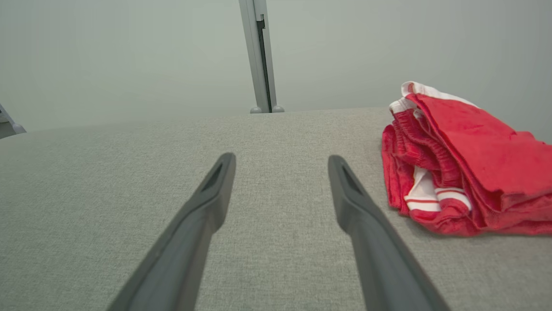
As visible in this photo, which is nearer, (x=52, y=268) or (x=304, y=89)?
(x=52, y=268)

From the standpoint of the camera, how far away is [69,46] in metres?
0.697

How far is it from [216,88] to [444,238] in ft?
2.238

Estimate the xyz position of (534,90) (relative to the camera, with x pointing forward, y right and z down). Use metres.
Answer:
(0.611, 0.740, -0.184)

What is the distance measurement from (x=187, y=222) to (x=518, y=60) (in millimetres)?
881

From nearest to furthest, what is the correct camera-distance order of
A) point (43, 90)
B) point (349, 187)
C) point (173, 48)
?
1. point (349, 187)
2. point (173, 48)
3. point (43, 90)

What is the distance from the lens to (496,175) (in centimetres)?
18.4

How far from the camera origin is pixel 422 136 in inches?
9.29

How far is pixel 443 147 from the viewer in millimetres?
211

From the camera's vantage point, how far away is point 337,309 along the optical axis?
172 mm

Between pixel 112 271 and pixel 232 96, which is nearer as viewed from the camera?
pixel 112 271

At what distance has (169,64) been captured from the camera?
698mm

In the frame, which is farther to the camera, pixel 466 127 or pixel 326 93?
pixel 326 93

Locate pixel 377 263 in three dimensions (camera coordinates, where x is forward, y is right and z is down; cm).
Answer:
(6.3, 2.7, 2.9)

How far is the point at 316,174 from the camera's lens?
0.281 m

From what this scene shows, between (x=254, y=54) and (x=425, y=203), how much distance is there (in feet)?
1.929

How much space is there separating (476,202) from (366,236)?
187mm

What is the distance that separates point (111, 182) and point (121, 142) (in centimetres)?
12.1

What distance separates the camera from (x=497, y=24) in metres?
0.532

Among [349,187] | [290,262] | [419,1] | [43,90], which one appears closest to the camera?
[349,187]

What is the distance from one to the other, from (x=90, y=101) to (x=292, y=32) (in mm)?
722

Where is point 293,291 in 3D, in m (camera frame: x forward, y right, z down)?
(0.185, 0.014, 0.105)

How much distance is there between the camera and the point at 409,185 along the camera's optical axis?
23.9cm
